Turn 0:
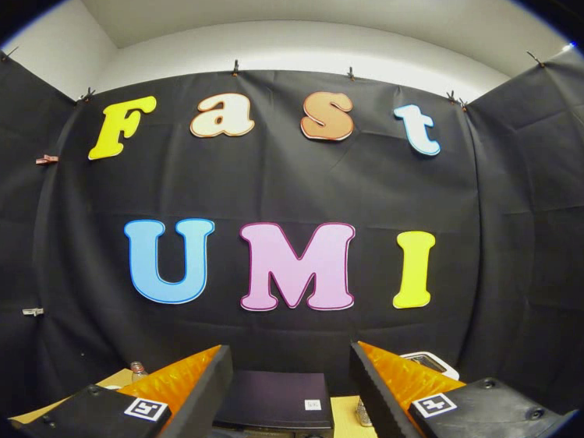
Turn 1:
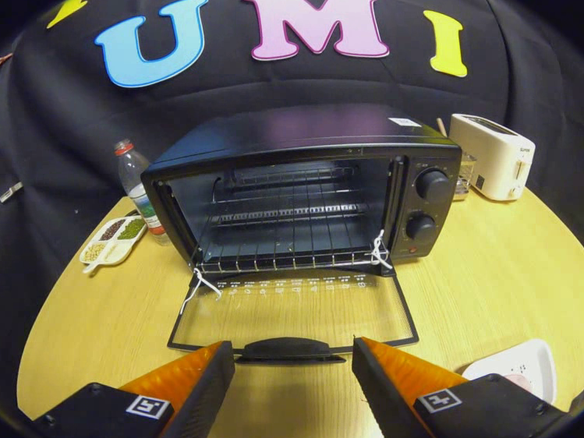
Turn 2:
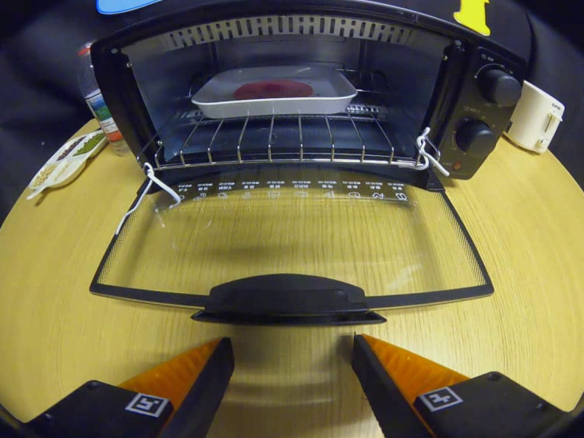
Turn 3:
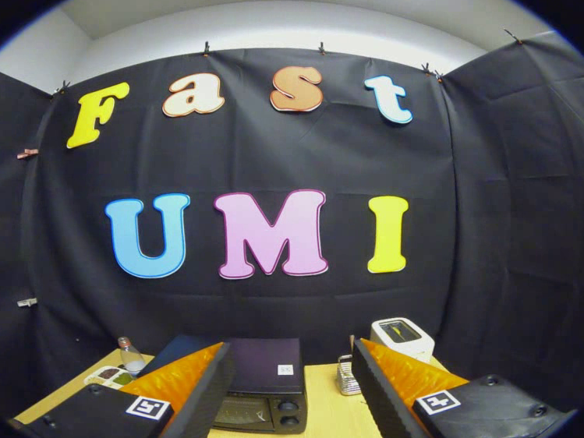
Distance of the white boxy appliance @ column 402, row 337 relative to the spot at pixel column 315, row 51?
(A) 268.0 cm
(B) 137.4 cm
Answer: B
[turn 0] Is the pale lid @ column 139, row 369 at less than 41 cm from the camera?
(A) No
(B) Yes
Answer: A
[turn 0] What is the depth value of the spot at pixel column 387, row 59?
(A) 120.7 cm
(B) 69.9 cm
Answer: A
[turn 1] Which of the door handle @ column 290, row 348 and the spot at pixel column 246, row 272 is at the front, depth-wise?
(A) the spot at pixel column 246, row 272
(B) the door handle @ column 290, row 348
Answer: B
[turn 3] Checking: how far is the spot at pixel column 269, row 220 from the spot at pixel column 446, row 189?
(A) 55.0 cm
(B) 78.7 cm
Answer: B
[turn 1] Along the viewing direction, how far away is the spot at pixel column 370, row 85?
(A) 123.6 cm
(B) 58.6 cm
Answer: B
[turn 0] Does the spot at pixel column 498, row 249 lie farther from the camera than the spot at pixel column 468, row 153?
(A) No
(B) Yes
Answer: A
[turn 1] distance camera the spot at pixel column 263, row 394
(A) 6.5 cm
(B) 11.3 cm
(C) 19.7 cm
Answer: C
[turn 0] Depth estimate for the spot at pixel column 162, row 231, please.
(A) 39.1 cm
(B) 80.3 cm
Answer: B
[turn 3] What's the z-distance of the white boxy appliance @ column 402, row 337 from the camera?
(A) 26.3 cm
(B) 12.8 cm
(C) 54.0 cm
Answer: C
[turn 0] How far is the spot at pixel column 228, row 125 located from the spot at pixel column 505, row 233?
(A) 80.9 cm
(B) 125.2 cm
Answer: B
